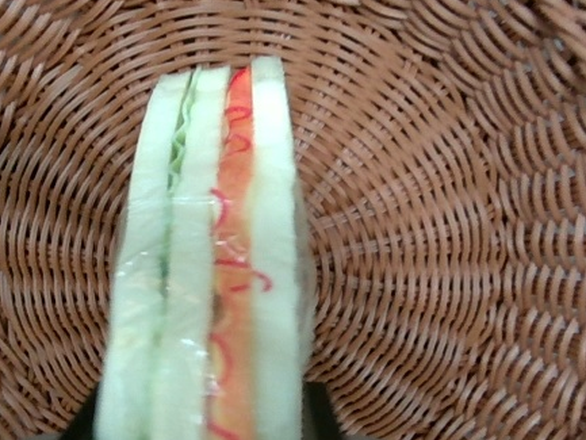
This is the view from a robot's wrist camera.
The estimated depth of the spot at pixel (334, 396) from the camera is 9.1 inches.
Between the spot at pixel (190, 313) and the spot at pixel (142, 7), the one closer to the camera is the spot at pixel (190, 313).
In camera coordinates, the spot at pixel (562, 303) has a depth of 7.9 inches.
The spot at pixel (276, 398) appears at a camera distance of 4.8 inches.
